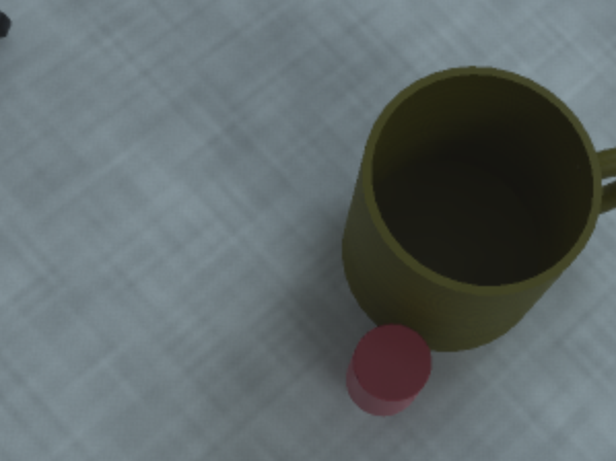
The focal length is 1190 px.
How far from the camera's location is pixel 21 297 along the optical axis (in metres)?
0.448

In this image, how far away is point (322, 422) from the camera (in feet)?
1.439

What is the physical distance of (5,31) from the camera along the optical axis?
471 millimetres

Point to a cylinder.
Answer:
(388, 369)

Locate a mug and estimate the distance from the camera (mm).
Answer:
[476,204], 463 mm

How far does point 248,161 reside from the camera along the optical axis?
46.8cm
